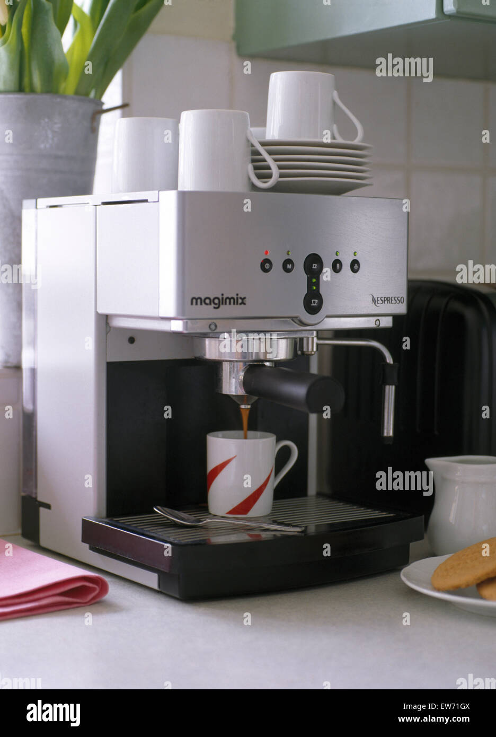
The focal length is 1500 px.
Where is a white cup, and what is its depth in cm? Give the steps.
Location: (219, 152)
Endpoints: (180, 122), (267, 189)
Size in the image = sqrt((267 - 180)^2 + (189 - 122)^2) = 110 px
Physical size: about 7.6 cm
Distance from the camera = focal length * physical size / size in the image = 1500 * 7.6 / 110 = 103.6 cm
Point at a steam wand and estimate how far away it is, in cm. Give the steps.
Location: (384, 376)
Endpoints: (337, 338), (393, 429)
Size in the image = sqrt((393 - 337)^2 + (429 - 338)^2) = 107 px
Physical size: about 7.8 cm
Distance from the camera = focal length * physical size / size in the image = 1500 * 7.8 / 107 = 109.3 cm
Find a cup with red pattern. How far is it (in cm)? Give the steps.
Location: (243, 472)
Endpoints: (224, 516), (261, 432)
Size in the image = sqrt((261 - 224)^2 + (516 - 432)^2) = 92 px
Physical size: about 6.8 cm
Distance from the camera = focal length * physical size / size in the image = 1500 * 6.8 / 92 = 110.9 cm
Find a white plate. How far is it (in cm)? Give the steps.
Location: (311, 173)
Endpoints: (256, 172), (370, 175)
Size in the image = sqrt((370 - 256)^2 + (175 - 172)^2) = 114 px
Physical size: about 8.0 cm
Distance from the camera = focal length * physical size / size in the image = 1500 * 8.0 / 114 = 105.3 cm
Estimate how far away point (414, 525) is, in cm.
111.6
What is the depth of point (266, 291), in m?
1.02
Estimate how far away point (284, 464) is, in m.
1.20
